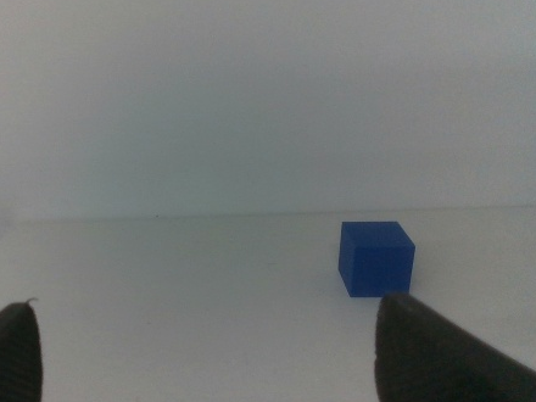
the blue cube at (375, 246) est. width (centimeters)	6
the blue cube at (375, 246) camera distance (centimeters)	46
